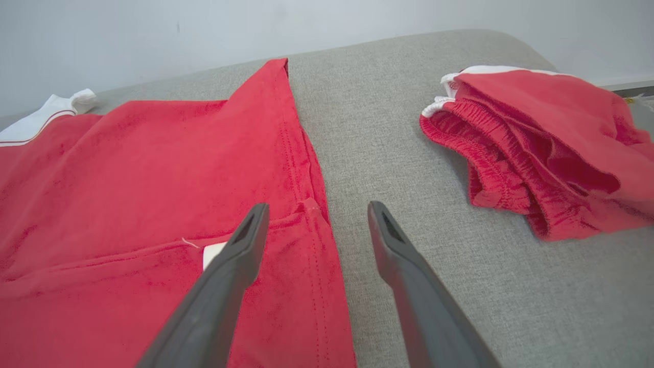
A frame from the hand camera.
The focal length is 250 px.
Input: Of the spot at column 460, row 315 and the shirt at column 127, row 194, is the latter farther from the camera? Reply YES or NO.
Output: YES
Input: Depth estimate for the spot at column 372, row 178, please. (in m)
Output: 0.194 m
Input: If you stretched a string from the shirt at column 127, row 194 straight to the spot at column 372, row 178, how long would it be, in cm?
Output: 20.3 cm
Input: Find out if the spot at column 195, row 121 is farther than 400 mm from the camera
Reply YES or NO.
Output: NO
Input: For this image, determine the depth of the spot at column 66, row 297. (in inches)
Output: 6.6 in
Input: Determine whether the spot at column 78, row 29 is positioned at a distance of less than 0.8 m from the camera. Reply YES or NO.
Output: YES
